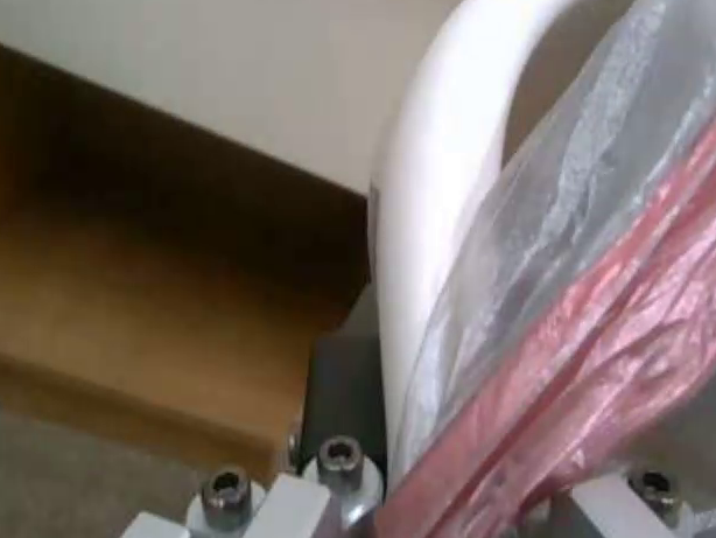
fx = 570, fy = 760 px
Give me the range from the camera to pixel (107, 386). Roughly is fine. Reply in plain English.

About 500 mm.

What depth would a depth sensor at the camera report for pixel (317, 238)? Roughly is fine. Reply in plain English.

Close to 773 mm.

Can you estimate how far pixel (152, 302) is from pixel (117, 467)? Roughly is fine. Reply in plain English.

~130 mm

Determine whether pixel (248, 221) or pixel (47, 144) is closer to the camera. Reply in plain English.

Looks like pixel (47, 144).

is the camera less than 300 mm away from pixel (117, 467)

no

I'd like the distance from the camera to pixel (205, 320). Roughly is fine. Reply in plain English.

Depth: 598 mm.

